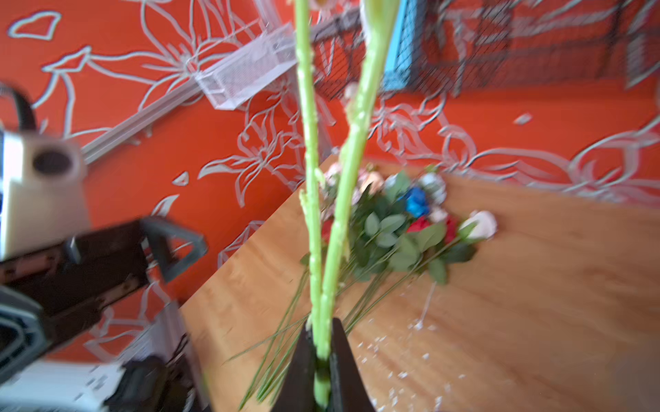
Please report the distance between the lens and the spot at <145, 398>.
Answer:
approximately 37.5 cm
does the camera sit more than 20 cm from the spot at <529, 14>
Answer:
yes
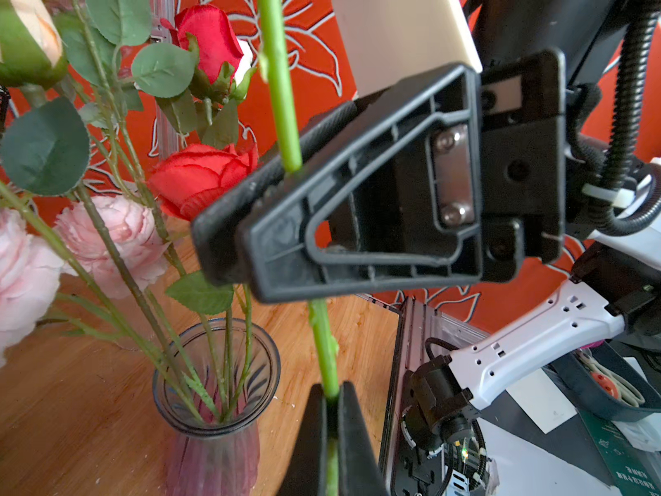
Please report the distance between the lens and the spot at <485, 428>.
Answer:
approximately 50.7 cm
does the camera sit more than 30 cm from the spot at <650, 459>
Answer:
yes
